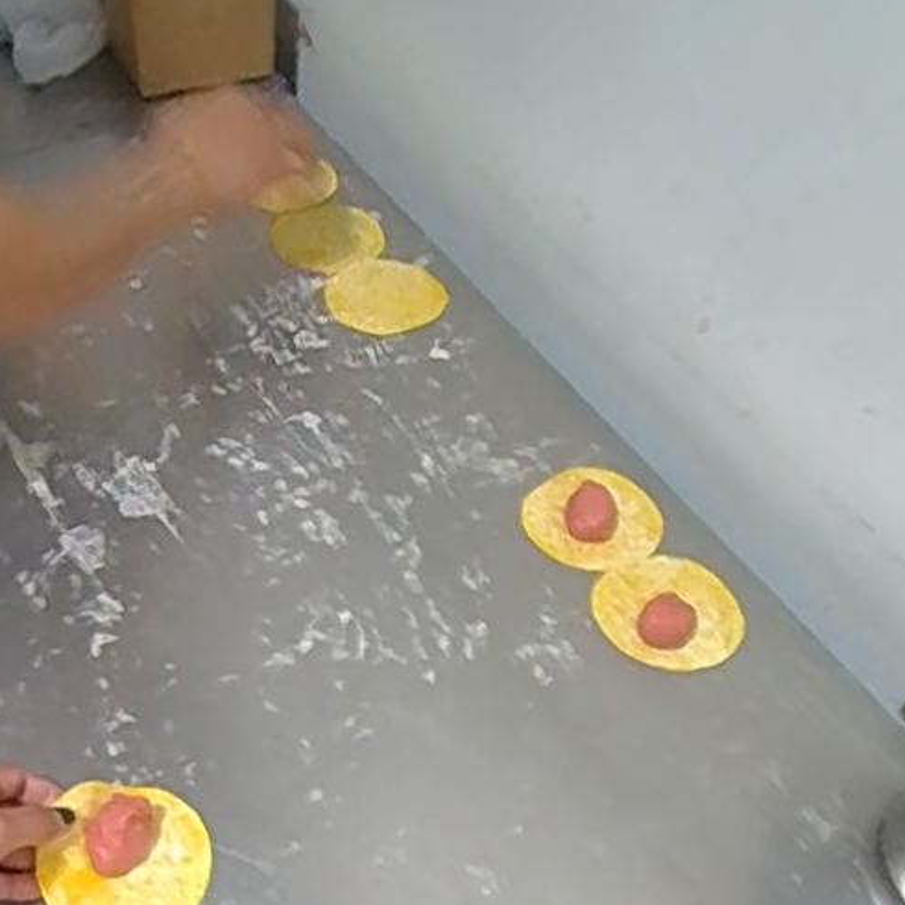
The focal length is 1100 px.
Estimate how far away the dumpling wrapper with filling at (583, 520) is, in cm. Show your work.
Opposite edges: (519, 520), (663, 520)
Actual size ~ 9.4 cm
Size in the image = 663 - 519 = 144 px
Depth = focal length * actual size / size in the image = 1100 * 9.4 / 144 = 71.8 cm
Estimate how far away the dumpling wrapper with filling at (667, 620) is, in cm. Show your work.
Opposite edges: (590, 613), (743, 614)
Actual size ~ 9.3 cm
Size in the image = sqrt((743 - 590)**2 + (614 - 613)**2) = 153 px
Depth = focal length * actual size / size in the image = 1100 * 9.3 / 153 = 66.9 cm
